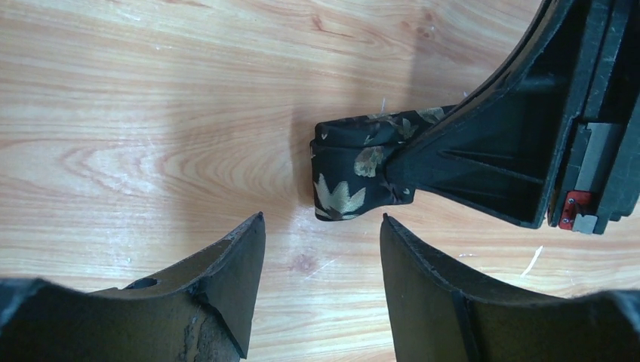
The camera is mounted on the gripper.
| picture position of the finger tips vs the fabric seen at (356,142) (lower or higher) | lower |
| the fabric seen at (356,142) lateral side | right |
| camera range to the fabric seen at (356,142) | 16.8 cm |
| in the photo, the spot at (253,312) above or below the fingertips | below |
